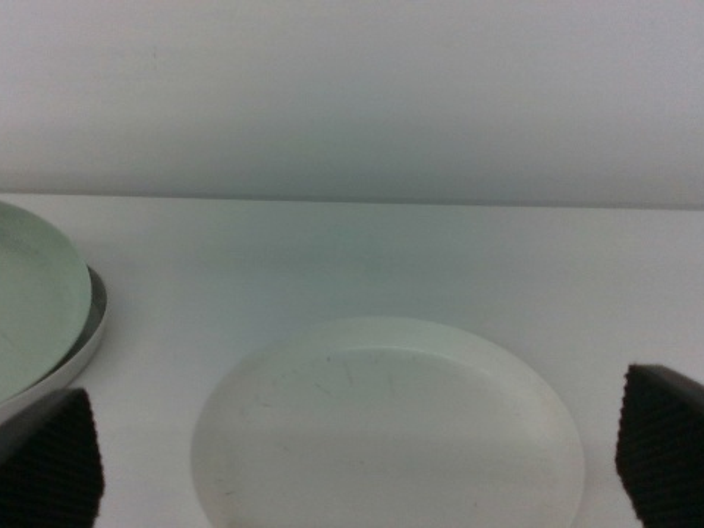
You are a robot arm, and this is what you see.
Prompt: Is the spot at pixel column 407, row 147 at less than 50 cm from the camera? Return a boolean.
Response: False

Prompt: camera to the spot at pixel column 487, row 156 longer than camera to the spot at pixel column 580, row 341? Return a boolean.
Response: True

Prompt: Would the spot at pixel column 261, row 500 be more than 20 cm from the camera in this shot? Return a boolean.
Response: True

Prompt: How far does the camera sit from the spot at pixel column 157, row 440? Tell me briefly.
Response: Maybe 34.1 cm.

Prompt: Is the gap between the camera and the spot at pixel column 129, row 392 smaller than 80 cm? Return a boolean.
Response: True

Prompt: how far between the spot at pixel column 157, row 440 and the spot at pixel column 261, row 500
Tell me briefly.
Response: Close to 7.1 cm.

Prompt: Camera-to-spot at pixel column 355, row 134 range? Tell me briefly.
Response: Estimated at 62.9 cm.

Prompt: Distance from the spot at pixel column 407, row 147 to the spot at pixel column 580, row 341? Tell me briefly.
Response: Looks like 27.8 cm.

